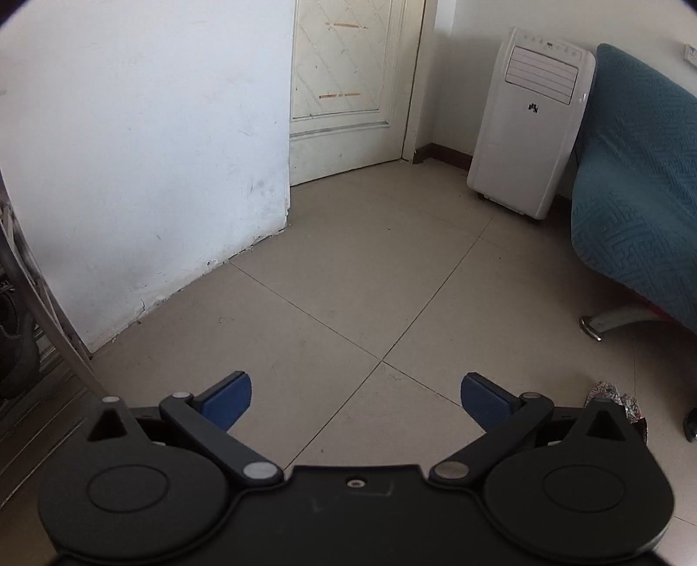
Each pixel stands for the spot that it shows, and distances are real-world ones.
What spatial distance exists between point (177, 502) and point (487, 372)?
62.4cm

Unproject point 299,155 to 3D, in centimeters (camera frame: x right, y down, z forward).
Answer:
(-19.9, -50.2, 103.7)

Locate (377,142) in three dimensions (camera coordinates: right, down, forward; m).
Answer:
(0.085, -0.659, 1.248)

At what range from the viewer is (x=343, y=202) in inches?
40.75

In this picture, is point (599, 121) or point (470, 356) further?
point (599, 121)

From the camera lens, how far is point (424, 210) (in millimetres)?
1059

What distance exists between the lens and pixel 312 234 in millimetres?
878

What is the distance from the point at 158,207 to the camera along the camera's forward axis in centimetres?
54.0

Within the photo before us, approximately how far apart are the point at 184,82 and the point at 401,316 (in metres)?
0.64

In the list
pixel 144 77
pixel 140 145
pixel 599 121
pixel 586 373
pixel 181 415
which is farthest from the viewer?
pixel 599 121

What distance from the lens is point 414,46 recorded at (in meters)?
1.02

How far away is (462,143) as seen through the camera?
137.0 cm

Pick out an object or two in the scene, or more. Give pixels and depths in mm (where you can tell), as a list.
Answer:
- cream door (349, 86): 982 mm
- shoe rack (39, 301)
- dark shoe (13, 343)
- white wall (143, 153): 450 mm

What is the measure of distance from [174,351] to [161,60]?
1.775 feet

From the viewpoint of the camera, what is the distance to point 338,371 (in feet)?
1.85

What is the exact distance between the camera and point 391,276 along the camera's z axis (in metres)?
0.78

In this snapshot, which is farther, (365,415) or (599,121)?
(599,121)

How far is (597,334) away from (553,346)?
0.597 ft
